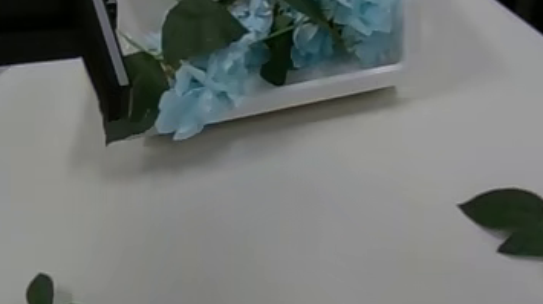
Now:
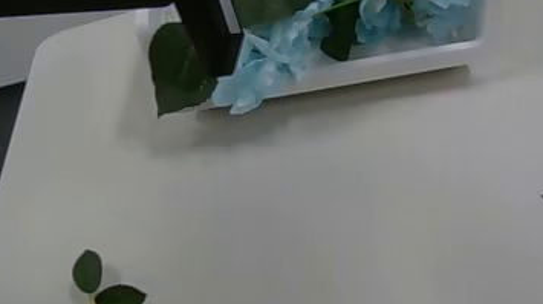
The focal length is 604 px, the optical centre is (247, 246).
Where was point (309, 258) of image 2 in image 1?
[246, 272]
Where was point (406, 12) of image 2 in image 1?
[336, 39]
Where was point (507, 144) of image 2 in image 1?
[427, 158]
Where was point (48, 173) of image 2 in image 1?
[4, 201]
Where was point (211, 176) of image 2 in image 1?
[158, 199]
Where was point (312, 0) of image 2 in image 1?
[246, 32]
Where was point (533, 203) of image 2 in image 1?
[448, 213]
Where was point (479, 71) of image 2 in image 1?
[404, 91]
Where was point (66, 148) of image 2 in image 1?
[21, 177]
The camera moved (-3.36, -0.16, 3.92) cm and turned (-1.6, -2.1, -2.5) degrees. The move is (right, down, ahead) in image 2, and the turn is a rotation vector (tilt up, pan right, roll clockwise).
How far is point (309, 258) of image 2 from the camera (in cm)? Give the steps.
Same point in image 1: (246, 272)
Lens distortion: small
Without the rotation = (246, 272) rotated by (1.6, 2.1, 2.5) degrees = (267, 256)
Disparity in x = 267 - 309 = -42 px
Pixels from centre = 267 - 247 = 20 px
Depth = (focal length × move right - pixels from centre × move ahead) / disparity = (604 × (-3.36) - 20 × 3.92) / (-42) = (-2029.44 - 78.4) / (-42) = -2107.84 / (-42) = 50.2 cm
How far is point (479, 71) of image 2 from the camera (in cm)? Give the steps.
Same point in image 1: (404, 91)
Lens distortion: small
Without the rotation = (404, 91) rotated by (1.6, 2.1, 2.5) degrees = (436, 79)
Disparity in x = 436 - 479 = -43 px
Pixels from centre = 436 - 247 = 189 px
Depth = (focal length × move right - pixels from centre × move ahead) / disparity = (604 × (-3.36) - 189 × 3.92) / (-43) = (-2029.44 - 740.88) / (-43) = -2770.32 / (-43) = 64.4 cm
